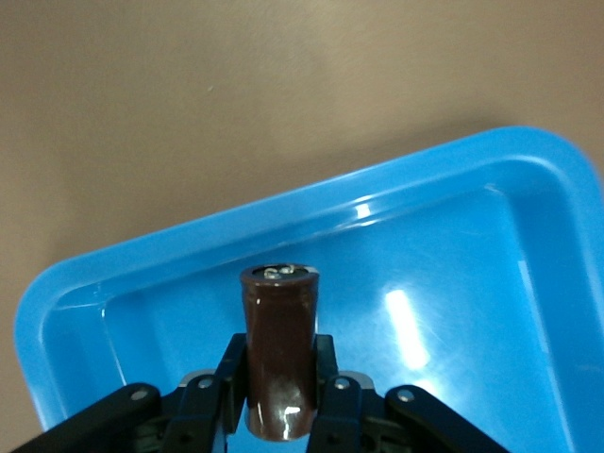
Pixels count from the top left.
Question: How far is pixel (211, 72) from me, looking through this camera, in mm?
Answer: 182 mm.

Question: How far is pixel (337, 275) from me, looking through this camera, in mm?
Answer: 184 mm.

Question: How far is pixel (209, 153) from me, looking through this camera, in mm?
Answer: 185 mm.

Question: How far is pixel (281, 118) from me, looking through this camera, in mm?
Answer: 182 mm.

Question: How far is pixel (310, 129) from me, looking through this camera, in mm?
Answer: 182 mm.

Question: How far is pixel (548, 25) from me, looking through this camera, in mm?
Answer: 175 mm.

